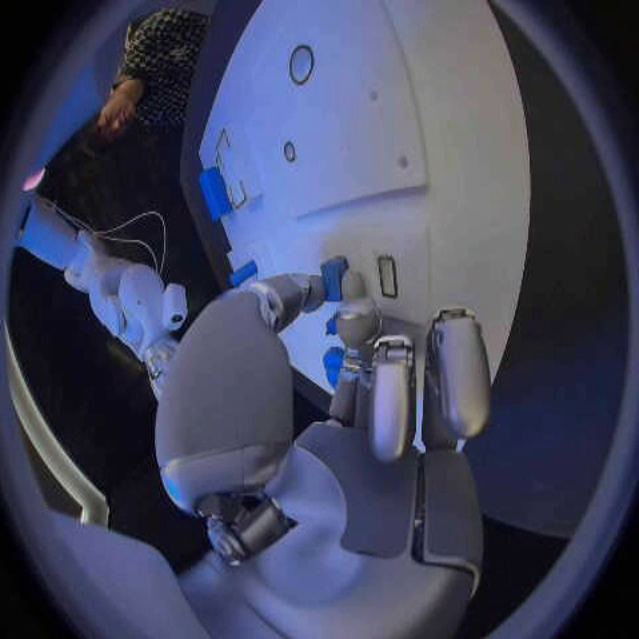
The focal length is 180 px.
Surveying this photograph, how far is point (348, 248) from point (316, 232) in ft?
0.104

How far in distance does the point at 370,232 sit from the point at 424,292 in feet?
0.150

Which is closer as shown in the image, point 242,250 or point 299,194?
point 299,194

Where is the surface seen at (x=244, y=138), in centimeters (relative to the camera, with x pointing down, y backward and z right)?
(-14.0, -13.2, -7.2)

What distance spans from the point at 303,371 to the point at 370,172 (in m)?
0.321

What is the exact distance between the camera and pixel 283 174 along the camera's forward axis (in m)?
0.128

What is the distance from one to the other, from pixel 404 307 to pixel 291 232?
11.3cm

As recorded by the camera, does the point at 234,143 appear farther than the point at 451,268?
Yes

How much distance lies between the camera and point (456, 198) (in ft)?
0.216

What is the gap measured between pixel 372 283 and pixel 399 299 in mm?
21

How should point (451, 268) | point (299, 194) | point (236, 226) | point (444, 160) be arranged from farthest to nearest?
point (236, 226), point (299, 194), point (451, 268), point (444, 160)

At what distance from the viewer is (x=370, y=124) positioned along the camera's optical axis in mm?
71

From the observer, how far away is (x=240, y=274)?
22.1 cm

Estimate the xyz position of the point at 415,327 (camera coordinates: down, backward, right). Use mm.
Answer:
(4, -115, 67)

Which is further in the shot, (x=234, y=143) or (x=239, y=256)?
(x=239, y=256)

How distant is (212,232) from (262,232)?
0.271 m

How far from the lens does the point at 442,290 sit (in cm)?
9.4

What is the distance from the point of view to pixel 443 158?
61mm

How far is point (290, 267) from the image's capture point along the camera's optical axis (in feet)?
0.615

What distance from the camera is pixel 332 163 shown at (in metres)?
0.097

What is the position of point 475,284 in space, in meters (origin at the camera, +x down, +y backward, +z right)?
(-0.016, -0.077, 0.086)

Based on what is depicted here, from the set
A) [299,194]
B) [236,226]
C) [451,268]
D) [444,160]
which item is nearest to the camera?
[444,160]

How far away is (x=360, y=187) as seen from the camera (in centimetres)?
9.3
